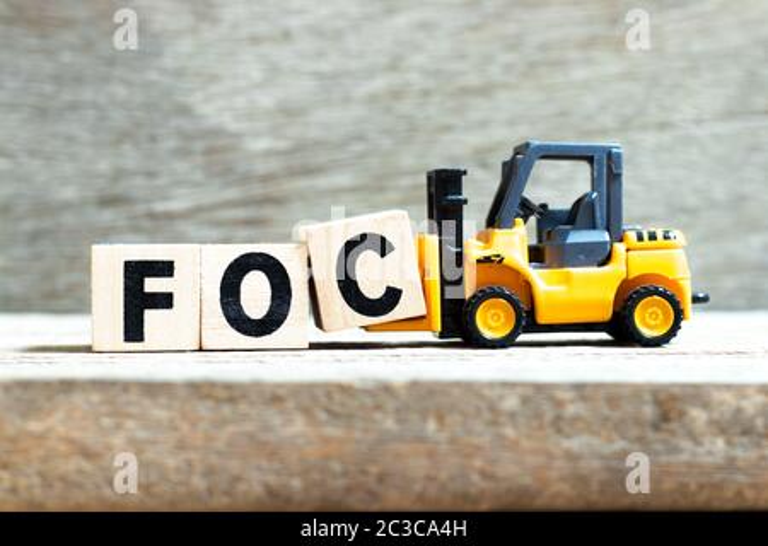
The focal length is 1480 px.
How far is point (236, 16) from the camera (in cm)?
31.3
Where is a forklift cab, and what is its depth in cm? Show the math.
Pixel: (564, 224)
Opposite edges: (502, 168), (620, 239)
Size in pixels = √((620 - 502)² + (239 - 168)²) = 138 px
Actual size ≈ 2.4 cm
Depth = focal length × actual size / size in pixels = 1480 × 2.4 / 138 = 25.7 cm
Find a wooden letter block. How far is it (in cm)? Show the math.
Pixel: (364, 270)
Opposite edges: (335, 220), (393, 319)
Size in pixels = √((393 - 335)² + (319 - 220)²) = 115 px
Actual size ≈ 1.9 cm
Depth = focal length × actual size / size in pixels = 1480 × 1.9 / 115 = 24.5 cm
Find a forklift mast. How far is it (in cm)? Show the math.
Pixel: (448, 243)
Opposite edges: (444, 169), (453, 336)
Size in pixels = √((453 - 444)² + (336 - 169)²) = 167 px
Actual size ≈ 2.9 cm
Depth = focal length × actual size / size in pixels = 1480 × 2.9 / 167 = 25.7 cm
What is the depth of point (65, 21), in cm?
30.9
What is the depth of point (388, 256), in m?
0.247
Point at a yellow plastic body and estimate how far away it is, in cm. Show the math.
Pixel: (555, 284)
Opposite edges: (367, 328), (688, 270)
Size in pixels = √((688 - 367)² + (328 - 270)²) = 326 px
Actual size ≈ 5.6 cm
Depth = focal length × actual size / size in pixels = 1480 × 5.6 / 326 = 25.4 cm
